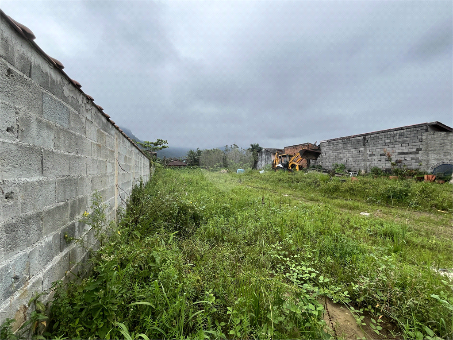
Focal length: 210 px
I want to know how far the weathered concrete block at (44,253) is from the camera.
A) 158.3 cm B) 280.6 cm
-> A
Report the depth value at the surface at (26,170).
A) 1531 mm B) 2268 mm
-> A
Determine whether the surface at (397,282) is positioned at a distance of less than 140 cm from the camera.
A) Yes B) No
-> B
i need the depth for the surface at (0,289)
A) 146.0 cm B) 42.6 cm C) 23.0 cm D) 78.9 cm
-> A
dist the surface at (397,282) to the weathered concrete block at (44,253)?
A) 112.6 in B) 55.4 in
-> A
